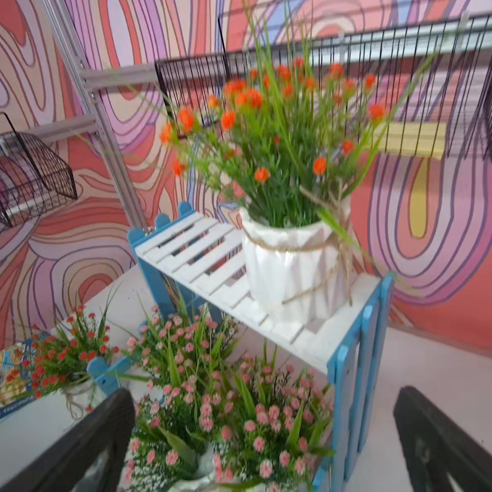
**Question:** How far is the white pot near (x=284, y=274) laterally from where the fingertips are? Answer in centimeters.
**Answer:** Right by 1.1 centimeters.

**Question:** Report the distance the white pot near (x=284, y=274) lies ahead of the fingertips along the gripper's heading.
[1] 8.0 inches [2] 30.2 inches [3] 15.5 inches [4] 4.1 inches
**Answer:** 4

